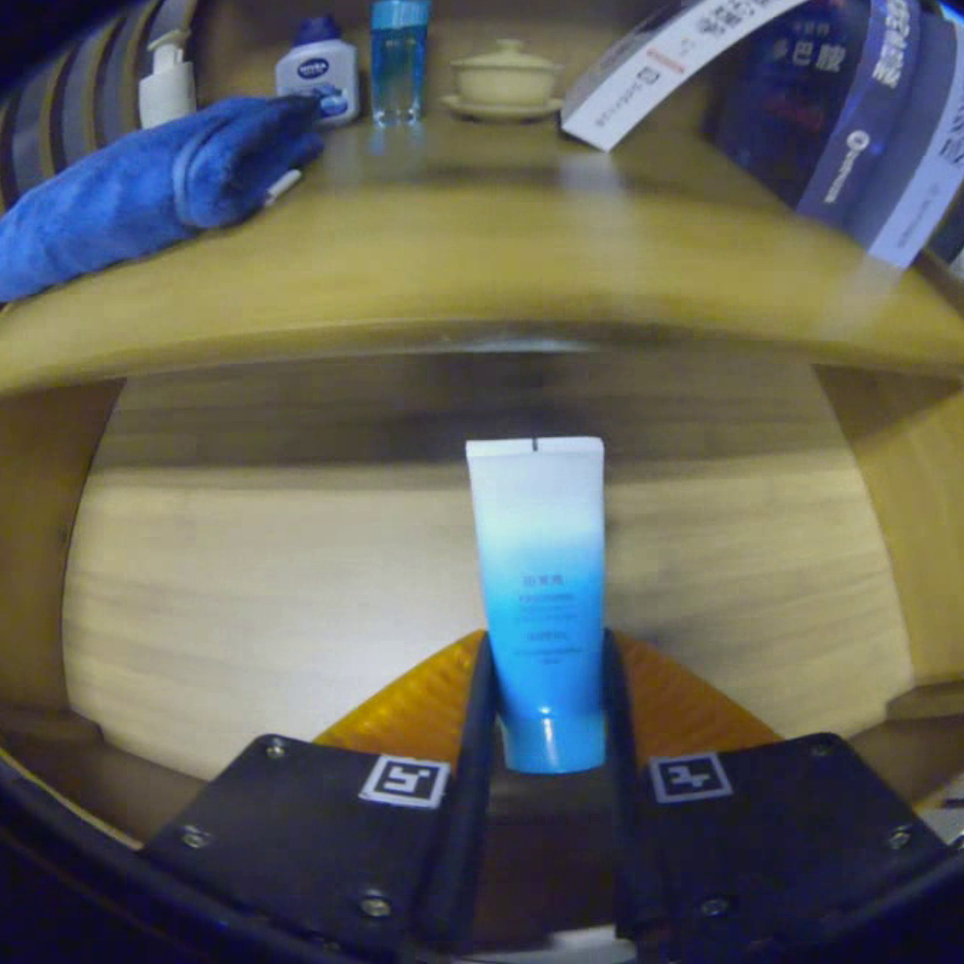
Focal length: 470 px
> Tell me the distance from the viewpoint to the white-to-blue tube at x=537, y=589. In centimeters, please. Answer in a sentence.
The white-to-blue tube at x=537, y=589 has a depth from the camera of 11.7 cm.
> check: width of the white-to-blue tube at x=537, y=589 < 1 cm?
No.
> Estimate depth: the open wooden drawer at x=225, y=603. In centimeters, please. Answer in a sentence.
The camera is separated from the open wooden drawer at x=225, y=603 by 17.1 cm.
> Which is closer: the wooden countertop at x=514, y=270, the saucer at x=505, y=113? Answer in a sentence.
Of the wooden countertop at x=514, y=270 and the saucer at x=505, y=113, the camera is closer to the wooden countertop.
